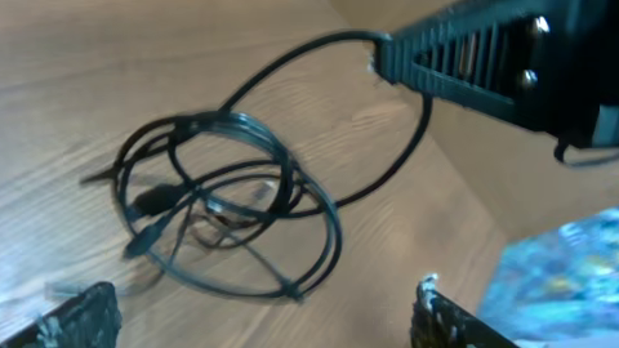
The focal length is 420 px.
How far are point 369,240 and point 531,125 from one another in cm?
53.6

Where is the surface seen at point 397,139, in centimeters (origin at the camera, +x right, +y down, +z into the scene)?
(18.9, -7.5, 93.3)

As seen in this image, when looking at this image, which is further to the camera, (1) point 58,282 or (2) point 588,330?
(2) point 588,330

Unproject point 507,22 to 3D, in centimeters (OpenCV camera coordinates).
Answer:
(8.2, -6.3, 18.0)

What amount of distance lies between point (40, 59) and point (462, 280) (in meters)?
0.79

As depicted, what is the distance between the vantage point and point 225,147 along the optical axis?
607 mm

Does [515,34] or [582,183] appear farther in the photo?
[582,183]

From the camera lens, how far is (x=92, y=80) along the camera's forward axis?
516 mm

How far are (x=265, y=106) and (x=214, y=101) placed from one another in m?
0.10

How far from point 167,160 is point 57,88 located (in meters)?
0.16

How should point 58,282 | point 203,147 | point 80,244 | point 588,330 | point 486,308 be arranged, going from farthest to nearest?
point 486,308 > point 588,330 > point 203,147 > point 80,244 > point 58,282

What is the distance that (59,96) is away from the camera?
0.48 metres

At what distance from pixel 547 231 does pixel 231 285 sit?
780mm

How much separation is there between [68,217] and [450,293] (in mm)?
646

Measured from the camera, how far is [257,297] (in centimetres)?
52.5

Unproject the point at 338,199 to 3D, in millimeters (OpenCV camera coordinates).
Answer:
(46, 41, 712)

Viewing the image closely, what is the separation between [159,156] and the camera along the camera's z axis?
528 mm

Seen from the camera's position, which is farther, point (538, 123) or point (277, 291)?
point (277, 291)

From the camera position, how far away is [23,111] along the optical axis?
0.44 m

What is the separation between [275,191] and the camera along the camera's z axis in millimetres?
629

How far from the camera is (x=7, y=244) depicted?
1.230 feet

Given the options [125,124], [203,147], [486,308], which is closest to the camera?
[125,124]

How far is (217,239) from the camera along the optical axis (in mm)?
527
